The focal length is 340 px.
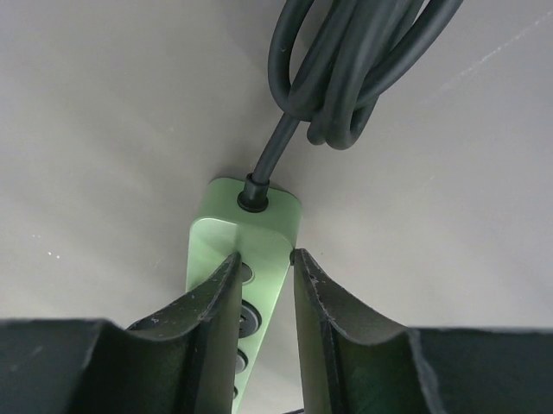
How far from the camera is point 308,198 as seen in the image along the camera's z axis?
157mm

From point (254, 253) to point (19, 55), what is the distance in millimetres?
120

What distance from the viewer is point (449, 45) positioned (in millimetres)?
111

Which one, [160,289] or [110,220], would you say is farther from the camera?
[160,289]

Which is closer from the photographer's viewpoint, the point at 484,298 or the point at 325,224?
the point at 325,224

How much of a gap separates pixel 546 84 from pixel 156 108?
5.62 inches

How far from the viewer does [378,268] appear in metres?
0.180

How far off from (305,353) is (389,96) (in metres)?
0.093

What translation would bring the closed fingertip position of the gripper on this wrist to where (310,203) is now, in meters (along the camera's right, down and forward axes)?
(0.020, -0.023, 0.010)

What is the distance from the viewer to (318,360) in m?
0.069

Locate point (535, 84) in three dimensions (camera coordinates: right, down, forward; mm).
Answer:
(89, -43, 115)

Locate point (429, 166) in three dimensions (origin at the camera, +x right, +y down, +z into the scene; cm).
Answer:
(6.3, -1.8, 13.9)

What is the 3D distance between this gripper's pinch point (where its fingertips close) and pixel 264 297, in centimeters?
2.2

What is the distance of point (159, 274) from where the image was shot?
0.206 metres

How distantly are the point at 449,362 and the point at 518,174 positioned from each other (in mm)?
136

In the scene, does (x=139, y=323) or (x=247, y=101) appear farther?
(x=247, y=101)

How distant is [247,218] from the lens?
136 millimetres

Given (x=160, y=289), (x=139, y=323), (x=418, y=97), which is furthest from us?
(x=160, y=289)

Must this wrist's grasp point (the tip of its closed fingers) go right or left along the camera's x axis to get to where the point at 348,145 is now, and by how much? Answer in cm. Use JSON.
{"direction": "right", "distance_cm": 2.7}

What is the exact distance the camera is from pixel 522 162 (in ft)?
0.436

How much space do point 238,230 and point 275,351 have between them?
0.483 ft

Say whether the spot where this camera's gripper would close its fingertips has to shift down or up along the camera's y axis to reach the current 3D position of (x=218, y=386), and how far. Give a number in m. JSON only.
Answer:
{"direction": "down", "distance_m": 0.021}

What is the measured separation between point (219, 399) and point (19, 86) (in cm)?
14.5

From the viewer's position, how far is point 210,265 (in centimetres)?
14.8

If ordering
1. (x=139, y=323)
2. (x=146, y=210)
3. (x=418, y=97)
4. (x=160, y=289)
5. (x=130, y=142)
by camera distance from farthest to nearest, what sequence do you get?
(x=160, y=289) > (x=146, y=210) > (x=130, y=142) > (x=418, y=97) > (x=139, y=323)

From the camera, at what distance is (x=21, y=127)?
15.1cm

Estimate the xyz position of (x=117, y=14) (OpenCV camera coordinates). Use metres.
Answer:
(-0.056, -0.068, 0.117)
